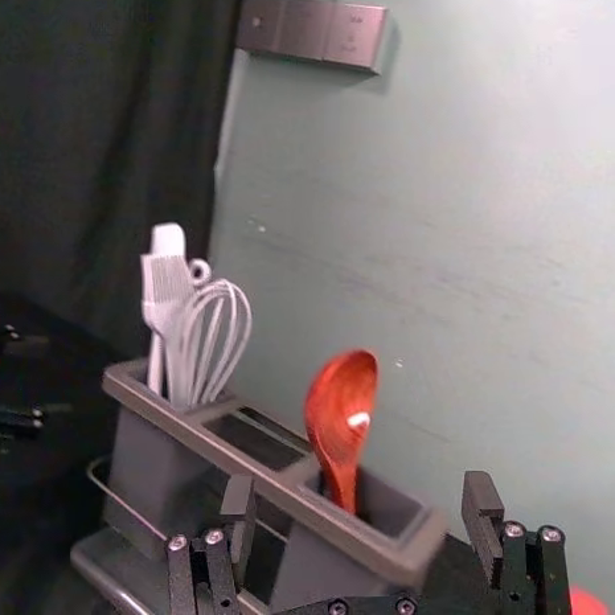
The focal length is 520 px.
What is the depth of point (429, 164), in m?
0.802
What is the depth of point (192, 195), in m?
0.953
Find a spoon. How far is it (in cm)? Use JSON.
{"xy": [340, 422], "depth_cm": 29.9}
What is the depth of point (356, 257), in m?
0.879
